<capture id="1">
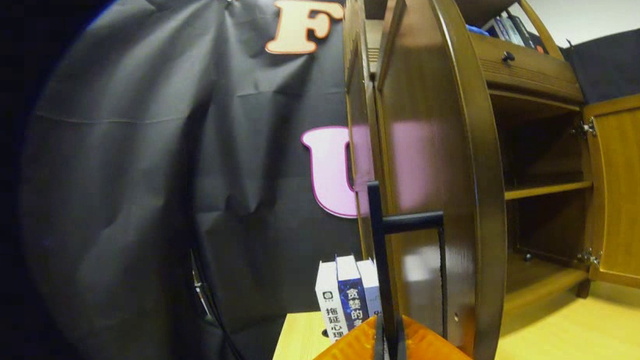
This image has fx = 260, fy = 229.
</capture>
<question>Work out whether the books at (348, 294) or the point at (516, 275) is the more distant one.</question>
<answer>the point at (516, 275)</answer>
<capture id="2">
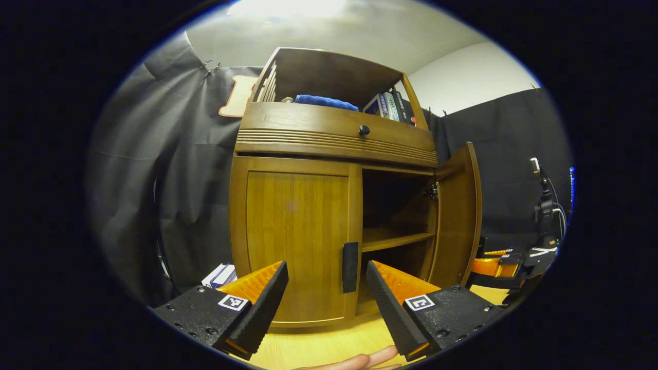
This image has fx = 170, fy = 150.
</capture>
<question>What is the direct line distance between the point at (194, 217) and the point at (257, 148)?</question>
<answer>about 19.8 in</answer>
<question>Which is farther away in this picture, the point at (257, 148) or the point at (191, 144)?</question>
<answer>the point at (191, 144)</answer>
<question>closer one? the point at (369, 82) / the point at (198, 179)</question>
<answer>the point at (198, 179)</answer>
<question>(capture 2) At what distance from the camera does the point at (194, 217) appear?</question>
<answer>about 19.4 in</answer>
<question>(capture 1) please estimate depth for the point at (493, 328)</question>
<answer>about 4.0 in</answer>
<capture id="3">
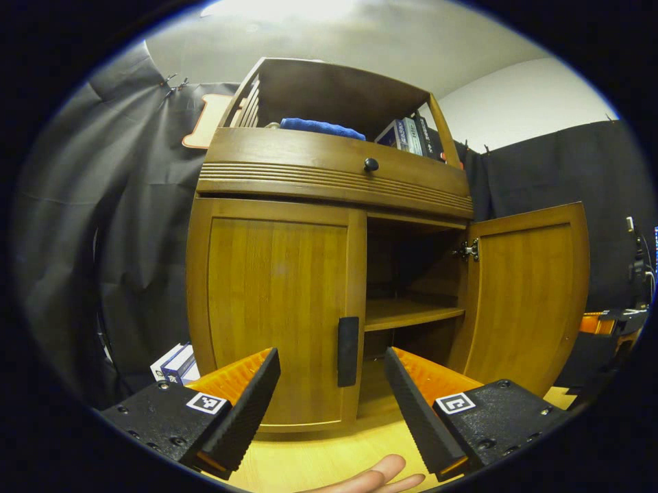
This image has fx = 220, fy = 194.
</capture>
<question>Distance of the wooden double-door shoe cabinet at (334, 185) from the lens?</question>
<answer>about 13.2 in</answer>
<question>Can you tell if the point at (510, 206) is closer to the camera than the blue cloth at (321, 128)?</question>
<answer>no</answer>
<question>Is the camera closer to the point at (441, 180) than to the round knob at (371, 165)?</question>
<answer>no</answer>
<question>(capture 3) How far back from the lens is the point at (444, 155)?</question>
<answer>about 19.4 in</answer>
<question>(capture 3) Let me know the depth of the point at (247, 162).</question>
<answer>about 11.9 in</answer>
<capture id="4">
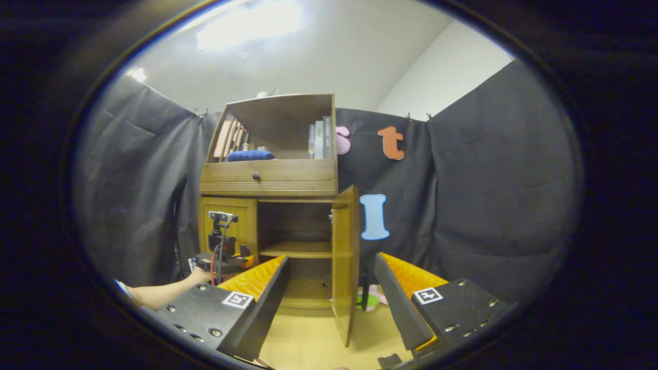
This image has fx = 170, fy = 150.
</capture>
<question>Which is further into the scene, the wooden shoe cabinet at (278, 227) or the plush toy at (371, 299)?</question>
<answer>the wooden shoe cabinet</answer>
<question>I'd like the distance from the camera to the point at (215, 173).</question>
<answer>about 20.8 in</answer>
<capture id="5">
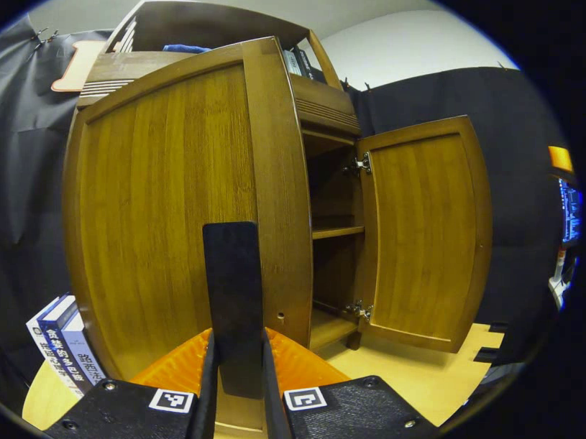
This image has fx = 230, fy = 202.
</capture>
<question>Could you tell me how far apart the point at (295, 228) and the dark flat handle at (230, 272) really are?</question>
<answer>about 1.9 in</answer>
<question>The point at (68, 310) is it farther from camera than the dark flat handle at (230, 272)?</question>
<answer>yes</answer>
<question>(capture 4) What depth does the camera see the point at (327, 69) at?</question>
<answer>about 65.0 in</answer>
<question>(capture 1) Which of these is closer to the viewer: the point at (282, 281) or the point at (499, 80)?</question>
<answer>the point at (499, 80)</answer>
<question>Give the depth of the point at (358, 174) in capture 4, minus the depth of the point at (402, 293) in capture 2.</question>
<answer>35.7 in</answer>
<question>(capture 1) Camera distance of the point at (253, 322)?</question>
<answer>about 22.6 in</answer>
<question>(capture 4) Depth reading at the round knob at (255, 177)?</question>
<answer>about 20.7 in</answer>
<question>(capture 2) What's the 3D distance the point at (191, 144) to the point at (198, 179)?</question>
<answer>about 7.0 in</answer>
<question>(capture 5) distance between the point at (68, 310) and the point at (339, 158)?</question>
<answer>about 25.4 in</answer>
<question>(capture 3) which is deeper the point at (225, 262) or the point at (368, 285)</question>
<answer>the point at (368, 285)</answer>
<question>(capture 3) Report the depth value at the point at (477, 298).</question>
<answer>about 14.3 in</answer>
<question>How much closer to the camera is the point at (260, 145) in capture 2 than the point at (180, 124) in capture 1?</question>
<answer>6.6 in</answer>
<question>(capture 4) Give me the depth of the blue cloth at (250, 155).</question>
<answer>about 23.1 in</answer>
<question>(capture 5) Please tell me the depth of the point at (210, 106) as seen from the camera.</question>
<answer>about 5.0 in</answer>
